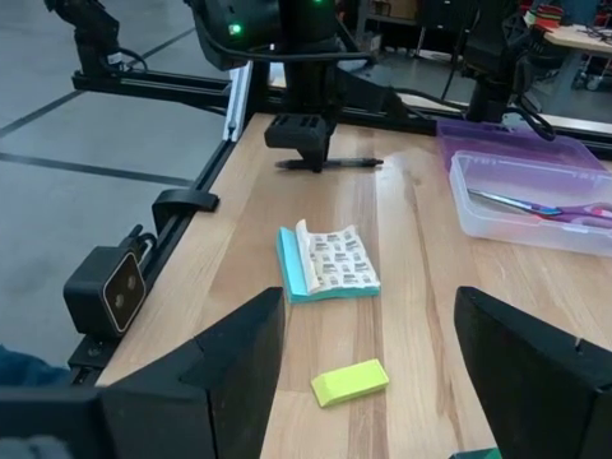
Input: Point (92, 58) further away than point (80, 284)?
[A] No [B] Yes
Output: B
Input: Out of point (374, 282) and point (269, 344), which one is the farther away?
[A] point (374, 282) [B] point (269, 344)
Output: A
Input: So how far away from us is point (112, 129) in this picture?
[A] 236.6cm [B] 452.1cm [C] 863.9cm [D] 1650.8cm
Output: A
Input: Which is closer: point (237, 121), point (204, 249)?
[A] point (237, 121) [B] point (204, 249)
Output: B
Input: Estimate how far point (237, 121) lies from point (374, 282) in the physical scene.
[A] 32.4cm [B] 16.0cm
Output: A
